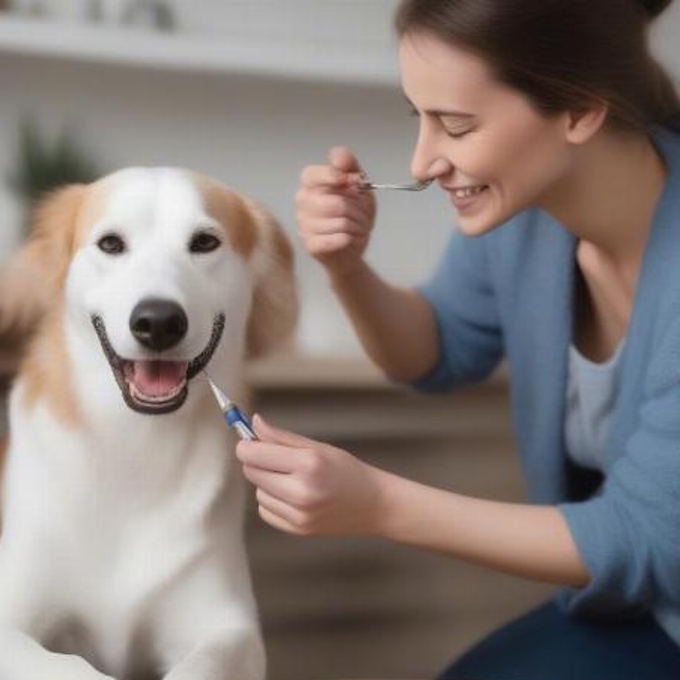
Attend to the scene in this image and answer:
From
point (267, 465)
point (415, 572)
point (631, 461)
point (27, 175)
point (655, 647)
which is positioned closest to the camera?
point (267, 465)

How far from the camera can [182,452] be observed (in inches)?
38.3

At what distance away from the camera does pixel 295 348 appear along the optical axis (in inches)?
52.6

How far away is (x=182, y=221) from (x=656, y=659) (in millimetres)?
691

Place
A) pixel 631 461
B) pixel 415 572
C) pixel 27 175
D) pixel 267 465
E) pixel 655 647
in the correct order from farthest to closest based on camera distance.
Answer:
pixel 27 175
pixel 415 572
pixel 655 647
pixel 631 461
pixel 267 465

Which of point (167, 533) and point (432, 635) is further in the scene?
point (432, 635)

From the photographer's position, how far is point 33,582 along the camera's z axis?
921mm

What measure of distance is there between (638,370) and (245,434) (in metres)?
0.42

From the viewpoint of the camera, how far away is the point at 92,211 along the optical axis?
0.96 metres

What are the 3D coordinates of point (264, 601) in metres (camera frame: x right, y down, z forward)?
(-0.10, 0.34, 1.54)

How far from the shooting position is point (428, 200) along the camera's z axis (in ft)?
8.41

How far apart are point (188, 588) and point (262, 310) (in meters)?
0.25

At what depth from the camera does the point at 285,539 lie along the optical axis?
1.58m

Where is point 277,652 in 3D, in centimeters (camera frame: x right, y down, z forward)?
(-8, 40, 155)

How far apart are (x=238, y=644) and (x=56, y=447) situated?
0.71 feet

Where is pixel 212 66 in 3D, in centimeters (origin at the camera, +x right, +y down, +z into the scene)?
(-24, -51, 226)

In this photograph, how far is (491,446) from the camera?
1794mm

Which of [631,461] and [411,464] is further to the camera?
[411,464]

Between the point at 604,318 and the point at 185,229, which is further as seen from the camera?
the point at 604,318

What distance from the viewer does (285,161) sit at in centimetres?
248

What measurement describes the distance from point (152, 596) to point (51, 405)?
0.18 meters

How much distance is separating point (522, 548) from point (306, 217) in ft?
1.23

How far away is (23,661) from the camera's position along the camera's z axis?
87 cm
